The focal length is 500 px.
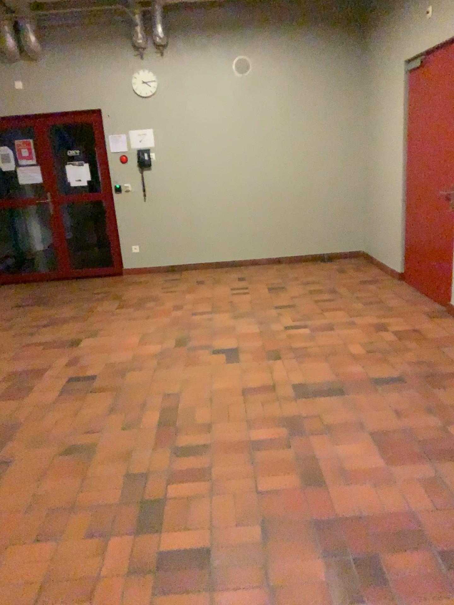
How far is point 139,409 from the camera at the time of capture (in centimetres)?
302

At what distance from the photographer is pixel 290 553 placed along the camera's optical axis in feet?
6.03

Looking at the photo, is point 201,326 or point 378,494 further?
point 201,326

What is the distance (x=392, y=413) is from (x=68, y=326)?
307 cm

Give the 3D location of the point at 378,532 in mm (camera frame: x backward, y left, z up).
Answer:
(-1914, -583, -903)

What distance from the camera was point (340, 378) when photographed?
3223 mm

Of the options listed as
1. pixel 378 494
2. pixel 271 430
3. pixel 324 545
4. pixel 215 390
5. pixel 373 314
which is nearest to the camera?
pixel 324 545

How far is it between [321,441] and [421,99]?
11.5 ft

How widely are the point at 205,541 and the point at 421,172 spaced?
395cm

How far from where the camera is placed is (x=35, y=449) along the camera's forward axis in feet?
8.76

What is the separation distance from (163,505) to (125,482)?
269mm

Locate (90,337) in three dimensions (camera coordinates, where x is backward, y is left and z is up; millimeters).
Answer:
(-4312, 1173, -363)

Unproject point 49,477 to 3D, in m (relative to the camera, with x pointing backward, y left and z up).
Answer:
(-2.41, 0.85, -0.88)

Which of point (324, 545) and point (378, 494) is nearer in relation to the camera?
point (324, 545)

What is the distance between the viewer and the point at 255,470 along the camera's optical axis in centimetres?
235

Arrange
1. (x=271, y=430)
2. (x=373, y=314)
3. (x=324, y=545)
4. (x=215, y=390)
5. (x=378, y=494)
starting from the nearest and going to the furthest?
(x=324, y=545) → (x=378, y=494) → (x=271, y=430) → (x=215, y=390) → (x=373, y=314)

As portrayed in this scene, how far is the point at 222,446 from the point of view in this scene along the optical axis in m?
2.57

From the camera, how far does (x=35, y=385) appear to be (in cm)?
345

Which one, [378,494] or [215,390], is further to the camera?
[215,390]

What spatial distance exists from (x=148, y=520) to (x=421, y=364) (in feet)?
6.94

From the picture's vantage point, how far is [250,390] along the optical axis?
317 centimetres

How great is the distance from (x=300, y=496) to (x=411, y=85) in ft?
13.4

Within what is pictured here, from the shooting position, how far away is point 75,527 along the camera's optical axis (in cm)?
206
